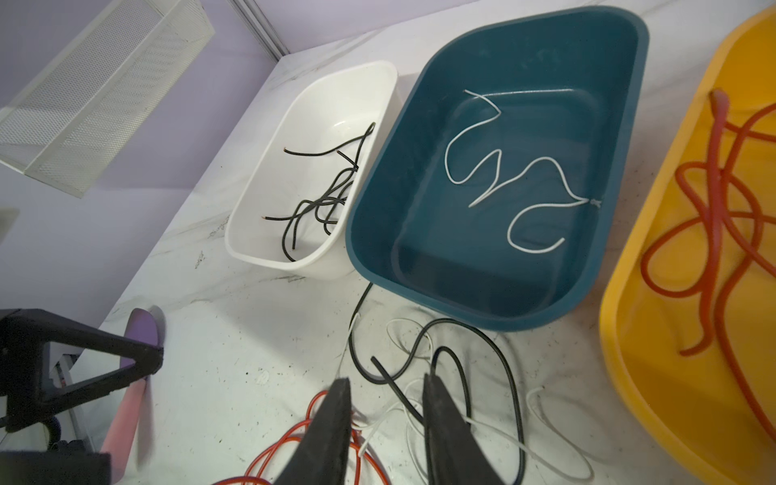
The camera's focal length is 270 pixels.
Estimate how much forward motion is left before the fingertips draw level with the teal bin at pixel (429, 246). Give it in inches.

about 6.1 in

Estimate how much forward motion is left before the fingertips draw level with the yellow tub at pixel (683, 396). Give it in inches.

about 1.1 in

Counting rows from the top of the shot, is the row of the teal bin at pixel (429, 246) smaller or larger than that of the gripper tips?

smaller

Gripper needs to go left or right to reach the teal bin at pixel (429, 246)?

right

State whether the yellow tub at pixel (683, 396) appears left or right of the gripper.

right

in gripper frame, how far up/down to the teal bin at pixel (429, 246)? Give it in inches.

1.3 in down

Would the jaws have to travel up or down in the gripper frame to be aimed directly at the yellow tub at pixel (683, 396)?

down

